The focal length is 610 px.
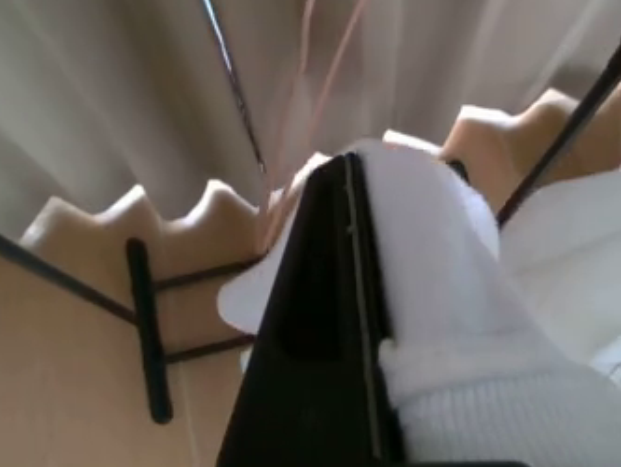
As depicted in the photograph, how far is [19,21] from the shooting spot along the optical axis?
29.07 inches

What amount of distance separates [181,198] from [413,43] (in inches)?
23.80

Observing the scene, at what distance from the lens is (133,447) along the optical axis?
48.22 inches

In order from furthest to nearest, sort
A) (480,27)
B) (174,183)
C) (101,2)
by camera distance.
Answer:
(174,183) > (480,27) > (101,2)

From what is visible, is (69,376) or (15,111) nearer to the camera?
(15,111)

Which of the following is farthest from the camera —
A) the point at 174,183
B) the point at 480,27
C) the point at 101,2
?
the point at 174,183

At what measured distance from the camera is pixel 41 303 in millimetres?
1327

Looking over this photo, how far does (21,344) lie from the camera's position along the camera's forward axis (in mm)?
1300

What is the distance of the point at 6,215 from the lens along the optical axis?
1230 millimetres

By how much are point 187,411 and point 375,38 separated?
80.8 cm

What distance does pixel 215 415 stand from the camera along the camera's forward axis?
1234 mm

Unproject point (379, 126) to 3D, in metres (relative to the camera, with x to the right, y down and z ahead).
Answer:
(0.140, -0.216, 1.207)

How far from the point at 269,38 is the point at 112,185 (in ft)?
1.74

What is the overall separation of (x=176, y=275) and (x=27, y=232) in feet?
1.18

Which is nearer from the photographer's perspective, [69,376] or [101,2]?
[101,2]

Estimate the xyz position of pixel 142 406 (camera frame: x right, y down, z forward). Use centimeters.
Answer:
(-33.7, 34.7, 124.8)

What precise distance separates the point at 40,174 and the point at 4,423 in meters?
0.53

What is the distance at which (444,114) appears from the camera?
1.25 m

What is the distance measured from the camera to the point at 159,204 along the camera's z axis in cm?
127.0

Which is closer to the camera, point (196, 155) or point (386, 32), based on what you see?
point (386, 32)

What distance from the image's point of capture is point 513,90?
4.075 feet

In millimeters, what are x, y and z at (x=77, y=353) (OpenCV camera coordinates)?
(-485, 250, 1288)

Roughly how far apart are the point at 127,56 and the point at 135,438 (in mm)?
756
